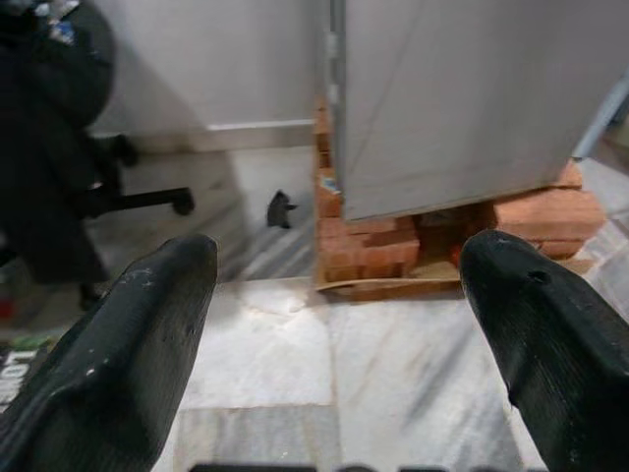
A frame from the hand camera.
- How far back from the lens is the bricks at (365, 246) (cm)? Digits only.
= 84.3
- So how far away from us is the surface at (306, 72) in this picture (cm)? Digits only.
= 105.3
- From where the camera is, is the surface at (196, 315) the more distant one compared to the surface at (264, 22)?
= no
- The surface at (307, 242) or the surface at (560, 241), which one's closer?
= surface at (560, 241)
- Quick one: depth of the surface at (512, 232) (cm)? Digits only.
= 80.1
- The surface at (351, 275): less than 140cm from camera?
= yes
